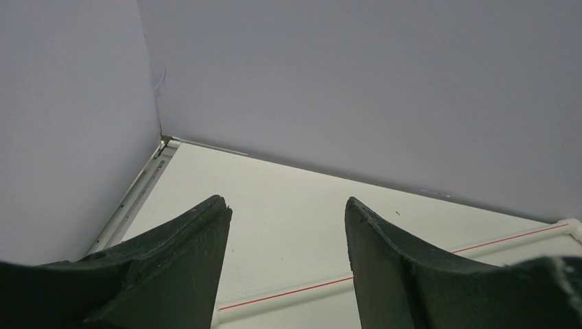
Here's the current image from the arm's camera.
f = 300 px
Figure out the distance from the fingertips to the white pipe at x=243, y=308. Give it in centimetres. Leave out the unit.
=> 37.3
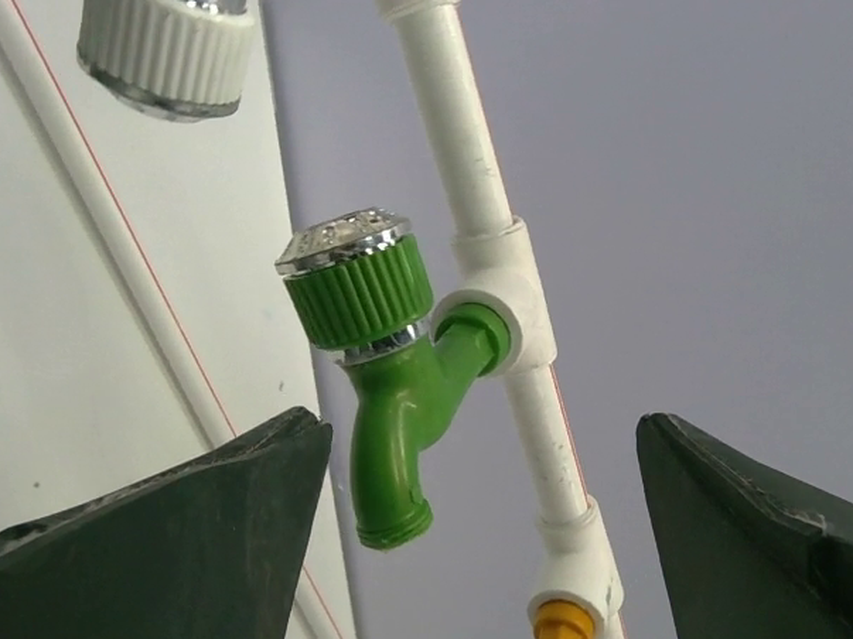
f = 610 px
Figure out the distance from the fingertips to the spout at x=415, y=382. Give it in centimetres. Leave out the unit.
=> 2.7
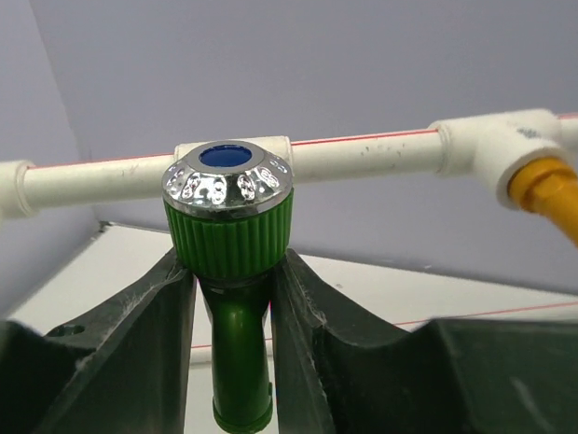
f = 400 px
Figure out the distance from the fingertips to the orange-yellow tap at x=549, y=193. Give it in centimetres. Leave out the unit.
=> 14.8
